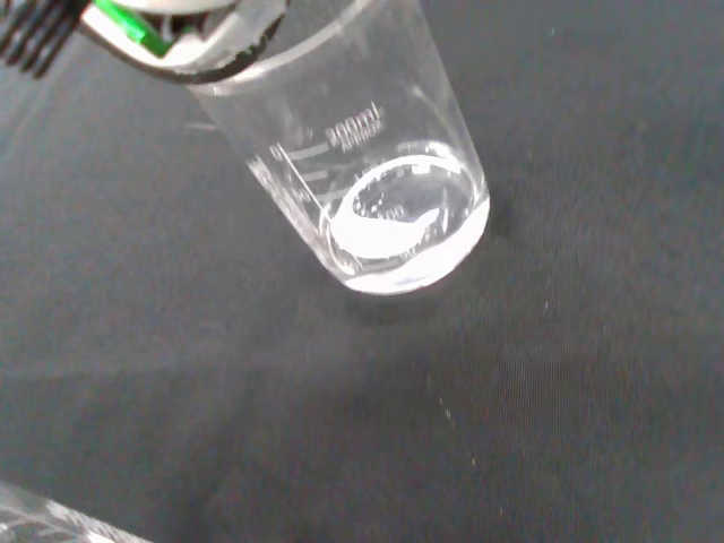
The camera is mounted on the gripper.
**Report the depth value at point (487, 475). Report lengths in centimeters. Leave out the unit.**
18.6

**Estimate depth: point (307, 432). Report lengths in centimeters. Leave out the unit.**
21.6

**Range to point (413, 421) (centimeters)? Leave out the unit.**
20.4

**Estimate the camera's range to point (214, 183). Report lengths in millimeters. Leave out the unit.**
316

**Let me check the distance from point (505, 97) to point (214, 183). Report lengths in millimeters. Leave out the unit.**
134

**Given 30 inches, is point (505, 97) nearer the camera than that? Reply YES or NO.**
YES.

